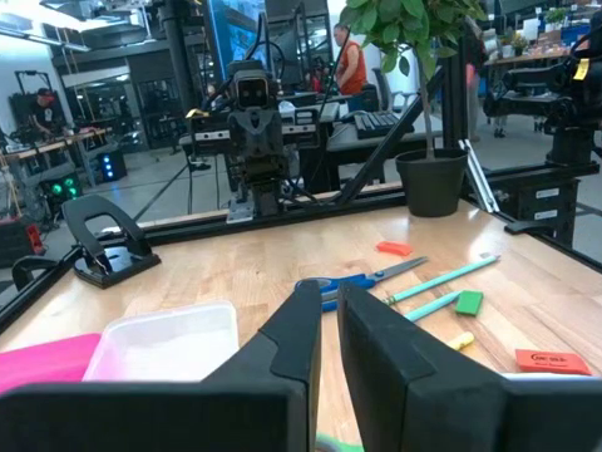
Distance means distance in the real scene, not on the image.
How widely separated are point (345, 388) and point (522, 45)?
16.590 ft

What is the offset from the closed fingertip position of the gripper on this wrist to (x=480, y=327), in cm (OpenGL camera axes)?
(16.5, -7.7, -28.2)

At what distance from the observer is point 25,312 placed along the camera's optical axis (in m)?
0.563

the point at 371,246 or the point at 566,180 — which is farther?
the point at 566,180

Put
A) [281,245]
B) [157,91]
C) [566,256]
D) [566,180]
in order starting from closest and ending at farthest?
[566,256] → [281,245] → [566,180] → [157,91]

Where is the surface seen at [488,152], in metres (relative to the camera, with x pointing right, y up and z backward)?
(1.944, 0.761, -4.244)

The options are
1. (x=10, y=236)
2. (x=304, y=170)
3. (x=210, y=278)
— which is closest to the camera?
(x=210, y=278)

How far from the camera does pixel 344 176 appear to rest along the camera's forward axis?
1.147m

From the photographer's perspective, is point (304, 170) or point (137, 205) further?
point (137, 205)

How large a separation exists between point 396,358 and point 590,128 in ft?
2.918

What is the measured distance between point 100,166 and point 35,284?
16.813ft

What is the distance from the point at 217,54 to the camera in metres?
1.011

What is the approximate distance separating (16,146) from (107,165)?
1.143m

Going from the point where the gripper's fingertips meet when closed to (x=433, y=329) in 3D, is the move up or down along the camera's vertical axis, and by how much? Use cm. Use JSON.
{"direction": "down", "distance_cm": 8.1}

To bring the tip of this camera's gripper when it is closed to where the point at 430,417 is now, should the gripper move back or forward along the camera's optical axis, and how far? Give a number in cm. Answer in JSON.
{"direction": "back", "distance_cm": 5.8}

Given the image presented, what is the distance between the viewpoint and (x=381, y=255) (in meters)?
0.576

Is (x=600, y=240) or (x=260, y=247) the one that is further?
(x=600, y=240)

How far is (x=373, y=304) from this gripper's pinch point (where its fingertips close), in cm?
2.3

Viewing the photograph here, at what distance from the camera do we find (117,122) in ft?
16.762

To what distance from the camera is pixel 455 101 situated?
71.1 cm

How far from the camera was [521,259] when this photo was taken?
1.660 feet

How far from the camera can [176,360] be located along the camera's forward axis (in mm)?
400

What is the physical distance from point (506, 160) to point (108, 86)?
460.1 centimetres

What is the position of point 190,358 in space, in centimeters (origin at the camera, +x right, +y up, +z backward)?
(-11.1, -13.2, -40.2)

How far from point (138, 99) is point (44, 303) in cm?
510.1

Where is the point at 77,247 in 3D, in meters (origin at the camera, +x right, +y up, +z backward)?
(-0.407, -0.040, -0.725)

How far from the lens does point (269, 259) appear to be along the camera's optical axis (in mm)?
618
